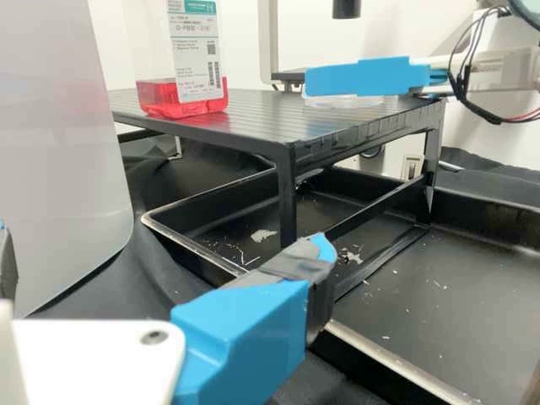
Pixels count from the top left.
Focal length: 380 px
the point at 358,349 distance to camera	9.6 inches.
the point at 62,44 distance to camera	13.9 inches.
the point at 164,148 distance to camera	37.2 inches.
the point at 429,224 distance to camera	19.1 inches.
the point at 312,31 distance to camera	35.9 inches.
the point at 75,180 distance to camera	15.1 inches.
